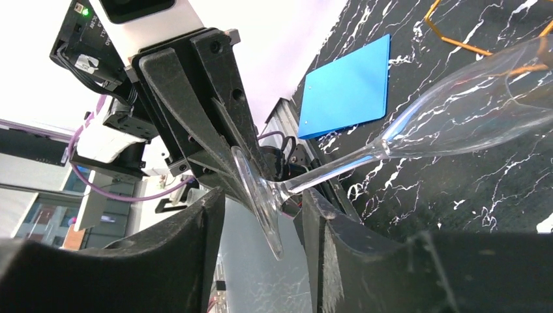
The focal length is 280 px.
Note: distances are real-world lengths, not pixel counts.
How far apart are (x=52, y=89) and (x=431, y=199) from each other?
0.804 metres

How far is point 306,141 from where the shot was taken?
0.648 metres

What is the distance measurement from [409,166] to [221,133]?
314 mm

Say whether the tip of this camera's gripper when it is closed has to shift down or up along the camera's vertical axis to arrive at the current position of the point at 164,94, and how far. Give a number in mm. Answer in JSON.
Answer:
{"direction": "up", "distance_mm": 57}

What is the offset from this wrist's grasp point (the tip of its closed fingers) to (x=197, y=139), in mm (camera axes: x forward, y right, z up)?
(28, -42, 30)

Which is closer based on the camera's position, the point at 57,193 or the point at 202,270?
the point at 202,270

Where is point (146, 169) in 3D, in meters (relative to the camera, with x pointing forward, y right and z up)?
(0.512, -0.237, -0.019)

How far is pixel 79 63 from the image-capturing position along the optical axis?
0.763ft

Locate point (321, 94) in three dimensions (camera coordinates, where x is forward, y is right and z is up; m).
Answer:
(0.616, 0.096, 0.141)

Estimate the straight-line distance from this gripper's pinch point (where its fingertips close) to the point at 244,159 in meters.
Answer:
0.033

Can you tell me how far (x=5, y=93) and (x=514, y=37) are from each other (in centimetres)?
94.5

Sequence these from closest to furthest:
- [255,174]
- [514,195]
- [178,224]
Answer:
[178,224] → [255,174] → [514,195]

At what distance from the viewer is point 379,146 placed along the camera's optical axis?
168 mm

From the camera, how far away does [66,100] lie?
2.203 feet

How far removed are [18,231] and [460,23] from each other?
11.220 ft

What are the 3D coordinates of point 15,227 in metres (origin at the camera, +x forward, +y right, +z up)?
(2.505, -2.337, -0.613)

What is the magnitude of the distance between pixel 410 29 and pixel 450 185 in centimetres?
27.4

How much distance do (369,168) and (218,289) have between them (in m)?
0.637

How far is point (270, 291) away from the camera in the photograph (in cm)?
63.3

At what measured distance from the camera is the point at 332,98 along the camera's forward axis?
1.910 feet

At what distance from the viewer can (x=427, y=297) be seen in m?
0.036

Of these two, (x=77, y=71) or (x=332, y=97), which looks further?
(x=332, y=97)

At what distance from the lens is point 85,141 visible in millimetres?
428

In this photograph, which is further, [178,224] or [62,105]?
[62,105]

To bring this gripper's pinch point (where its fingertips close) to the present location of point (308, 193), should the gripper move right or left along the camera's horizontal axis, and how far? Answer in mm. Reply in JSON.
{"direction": "right", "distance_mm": 23}

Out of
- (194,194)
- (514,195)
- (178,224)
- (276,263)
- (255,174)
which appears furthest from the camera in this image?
(194,194)

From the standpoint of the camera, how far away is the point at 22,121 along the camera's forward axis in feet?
2.182
